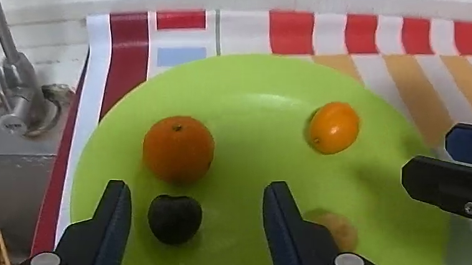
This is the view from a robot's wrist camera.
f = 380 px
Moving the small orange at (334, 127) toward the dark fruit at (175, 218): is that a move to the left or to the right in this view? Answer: left
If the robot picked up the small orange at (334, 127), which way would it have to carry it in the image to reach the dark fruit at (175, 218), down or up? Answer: down
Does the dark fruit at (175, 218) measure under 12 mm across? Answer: no
